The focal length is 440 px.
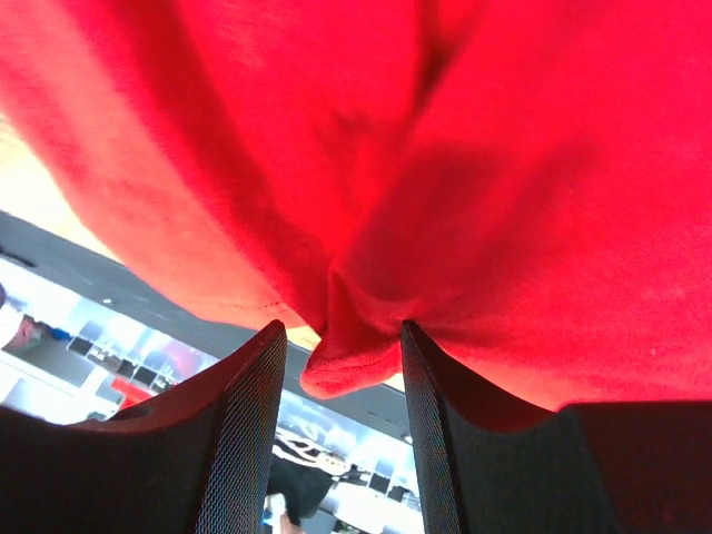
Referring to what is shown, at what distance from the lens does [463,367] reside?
3.91 inches

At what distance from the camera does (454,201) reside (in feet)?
0.344

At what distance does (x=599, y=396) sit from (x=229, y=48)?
148mm

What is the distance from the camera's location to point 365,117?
94mm

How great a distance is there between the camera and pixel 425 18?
2.88 inches

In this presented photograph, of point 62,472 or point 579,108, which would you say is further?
point 579,108

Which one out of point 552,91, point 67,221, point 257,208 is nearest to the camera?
point 552,91

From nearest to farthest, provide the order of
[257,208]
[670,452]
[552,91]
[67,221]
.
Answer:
[670,452]
[552,91]
[257,208]
[67,221]

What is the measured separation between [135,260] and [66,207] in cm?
5.9

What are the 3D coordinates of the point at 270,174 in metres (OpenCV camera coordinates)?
(-0.023, -0.025, 0.113)

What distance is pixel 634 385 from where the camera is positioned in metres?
0.131

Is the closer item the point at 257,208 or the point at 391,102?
the point at 391,102

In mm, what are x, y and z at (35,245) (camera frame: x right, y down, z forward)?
(-209, -15, 278)

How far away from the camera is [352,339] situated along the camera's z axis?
6.06 inches

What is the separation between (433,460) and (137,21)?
10.3cm

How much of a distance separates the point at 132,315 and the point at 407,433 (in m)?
0.229

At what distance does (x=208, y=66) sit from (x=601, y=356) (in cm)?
12.8

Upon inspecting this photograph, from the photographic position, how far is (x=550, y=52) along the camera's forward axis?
2.77 inches

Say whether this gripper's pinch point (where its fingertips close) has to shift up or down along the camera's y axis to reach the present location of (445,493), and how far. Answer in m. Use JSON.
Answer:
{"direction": "down", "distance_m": 0.019}

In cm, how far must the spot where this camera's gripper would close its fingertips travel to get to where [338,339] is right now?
0.7

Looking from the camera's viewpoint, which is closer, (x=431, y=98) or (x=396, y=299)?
(x=431, y=98)

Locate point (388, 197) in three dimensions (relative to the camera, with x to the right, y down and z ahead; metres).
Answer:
(0.007, -0.018, 0.108)

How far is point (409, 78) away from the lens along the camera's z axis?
0.278 feet

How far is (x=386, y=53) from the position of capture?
0.080 metres

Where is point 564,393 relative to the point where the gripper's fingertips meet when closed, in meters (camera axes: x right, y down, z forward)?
(0.078, 0.024, 0.002)

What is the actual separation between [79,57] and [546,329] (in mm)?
132

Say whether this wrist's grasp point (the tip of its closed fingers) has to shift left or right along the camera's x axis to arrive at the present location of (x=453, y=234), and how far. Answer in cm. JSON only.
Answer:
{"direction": "right", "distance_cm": 3.0}
